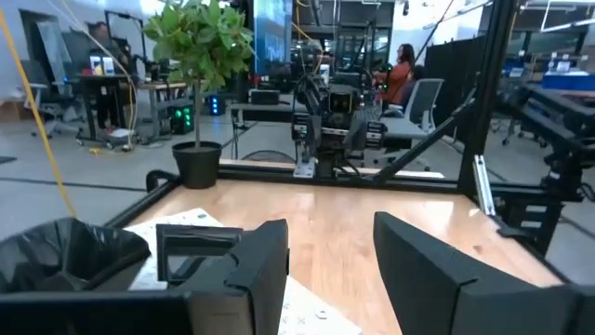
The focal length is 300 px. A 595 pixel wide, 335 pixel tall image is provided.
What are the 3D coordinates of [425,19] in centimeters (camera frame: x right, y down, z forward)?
(166.5, -201.4, 396.9)

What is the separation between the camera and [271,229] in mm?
90

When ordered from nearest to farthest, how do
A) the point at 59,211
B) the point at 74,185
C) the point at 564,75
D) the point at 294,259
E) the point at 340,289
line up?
the point at 340,289 < the point at 294,259 < the point at 59,211 < the point at 74,185 < the point at 564,75

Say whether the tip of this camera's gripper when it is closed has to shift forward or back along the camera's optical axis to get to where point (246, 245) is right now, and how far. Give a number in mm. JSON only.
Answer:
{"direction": "back", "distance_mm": 30}

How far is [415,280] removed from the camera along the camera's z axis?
75mm

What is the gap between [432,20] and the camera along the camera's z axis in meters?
3.963

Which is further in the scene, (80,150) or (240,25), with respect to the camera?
(80,150)

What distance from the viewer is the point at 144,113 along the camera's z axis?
14.106 ft

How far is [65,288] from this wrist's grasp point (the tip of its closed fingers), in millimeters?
195

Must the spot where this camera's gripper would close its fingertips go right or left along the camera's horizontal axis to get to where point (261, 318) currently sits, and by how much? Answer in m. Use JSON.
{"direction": "left", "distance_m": 0.019}

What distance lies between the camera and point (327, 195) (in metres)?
0.734

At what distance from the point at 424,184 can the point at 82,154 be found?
4062mm

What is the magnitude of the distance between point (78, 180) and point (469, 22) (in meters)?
4.677

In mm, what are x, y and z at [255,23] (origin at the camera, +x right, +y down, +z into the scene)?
(-158, -517, 1056)

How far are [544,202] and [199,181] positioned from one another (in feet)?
2.844

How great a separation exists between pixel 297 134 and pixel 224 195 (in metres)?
0.235

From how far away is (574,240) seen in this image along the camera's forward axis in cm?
211.0

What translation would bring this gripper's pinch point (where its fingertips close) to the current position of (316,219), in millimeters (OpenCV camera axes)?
(24, 80, 509)

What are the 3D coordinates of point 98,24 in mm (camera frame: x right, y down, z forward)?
(-2646, -1910, 3897)

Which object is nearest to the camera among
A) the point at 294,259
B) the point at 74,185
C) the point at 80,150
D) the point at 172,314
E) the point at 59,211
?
the point at 172,314

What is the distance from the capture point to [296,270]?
0.456 metres

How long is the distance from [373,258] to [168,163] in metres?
3.359

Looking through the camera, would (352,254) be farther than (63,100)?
No

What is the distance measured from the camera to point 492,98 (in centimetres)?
69.5

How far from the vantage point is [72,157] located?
137.18 inches

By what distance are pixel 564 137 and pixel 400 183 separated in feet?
1.280

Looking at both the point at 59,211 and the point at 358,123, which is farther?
the point at 59,211
